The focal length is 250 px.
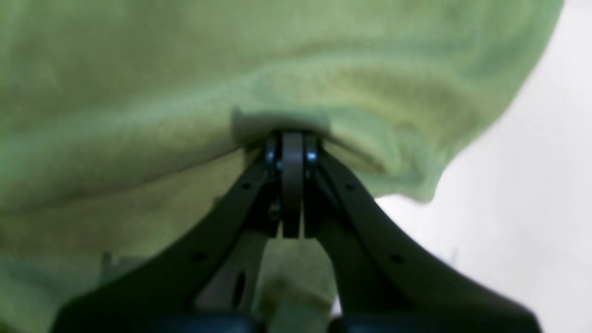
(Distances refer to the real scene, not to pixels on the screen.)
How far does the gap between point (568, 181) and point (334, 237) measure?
5.28 inches

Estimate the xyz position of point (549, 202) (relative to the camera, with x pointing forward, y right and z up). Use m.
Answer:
(0.129, 0.130, -0.019)

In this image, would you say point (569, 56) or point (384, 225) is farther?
point (569, 56)

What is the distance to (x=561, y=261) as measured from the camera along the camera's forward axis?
0.138 metres

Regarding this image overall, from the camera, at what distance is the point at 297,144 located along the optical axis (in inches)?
3.82

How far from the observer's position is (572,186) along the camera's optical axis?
0.418ft

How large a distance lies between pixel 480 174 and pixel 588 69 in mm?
66

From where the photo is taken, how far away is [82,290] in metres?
0.115

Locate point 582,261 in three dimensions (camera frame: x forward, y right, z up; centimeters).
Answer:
(13.8, 16.0, -5.3)

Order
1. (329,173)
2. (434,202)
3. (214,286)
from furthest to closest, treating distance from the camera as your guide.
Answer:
(434,202), (329,173), (214,286)

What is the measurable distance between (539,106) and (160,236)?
185 mm

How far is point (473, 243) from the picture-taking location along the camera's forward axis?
13.1 cm

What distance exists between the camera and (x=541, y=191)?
127 millimetres

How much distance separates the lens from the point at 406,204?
0.118 meters

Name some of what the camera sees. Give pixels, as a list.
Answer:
- t-shirt [139,92]

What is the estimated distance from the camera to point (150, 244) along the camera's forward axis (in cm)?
11.5

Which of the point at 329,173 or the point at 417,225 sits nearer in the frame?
the point at 329,173
